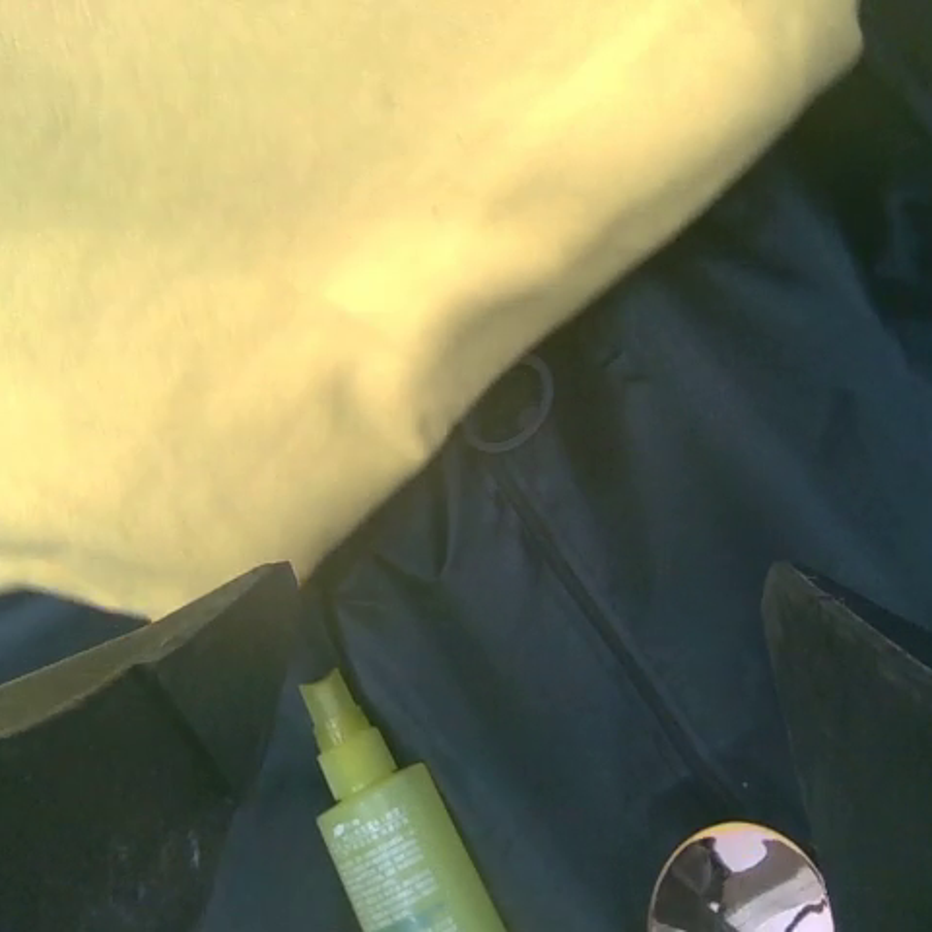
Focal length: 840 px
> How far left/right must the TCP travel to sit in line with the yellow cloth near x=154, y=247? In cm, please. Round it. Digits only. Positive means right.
-9
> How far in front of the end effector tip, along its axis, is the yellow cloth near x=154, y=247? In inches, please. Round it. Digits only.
3
